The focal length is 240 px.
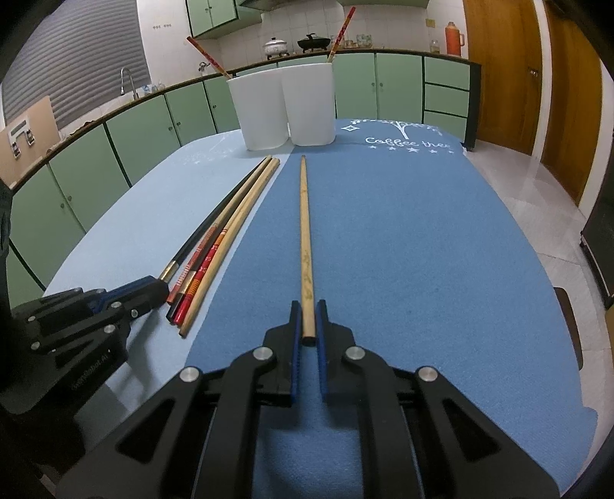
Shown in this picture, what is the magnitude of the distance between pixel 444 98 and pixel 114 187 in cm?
238.6

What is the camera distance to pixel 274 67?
1584 millimetres

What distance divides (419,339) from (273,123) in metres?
0.328

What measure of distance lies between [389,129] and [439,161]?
0.468ft

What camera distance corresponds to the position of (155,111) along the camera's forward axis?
1.135 metres

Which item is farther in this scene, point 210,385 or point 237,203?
point 237,203

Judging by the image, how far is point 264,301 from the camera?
5.40 inches

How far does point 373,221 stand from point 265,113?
9.41 inches

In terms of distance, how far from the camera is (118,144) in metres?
0.992

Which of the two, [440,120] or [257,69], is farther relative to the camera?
[257,69]

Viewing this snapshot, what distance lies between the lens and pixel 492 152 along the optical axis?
1.502 metres

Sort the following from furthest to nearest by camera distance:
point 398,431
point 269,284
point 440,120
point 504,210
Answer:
point 440,120 → point 504,210 → point 269,284 → point 398,431

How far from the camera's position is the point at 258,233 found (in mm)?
185

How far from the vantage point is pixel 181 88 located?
1.256m

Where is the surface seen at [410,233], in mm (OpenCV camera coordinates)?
(77, -13, 163)

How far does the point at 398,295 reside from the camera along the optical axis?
0.419 ft

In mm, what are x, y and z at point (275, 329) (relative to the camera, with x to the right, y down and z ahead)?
(-14, 33, 95)

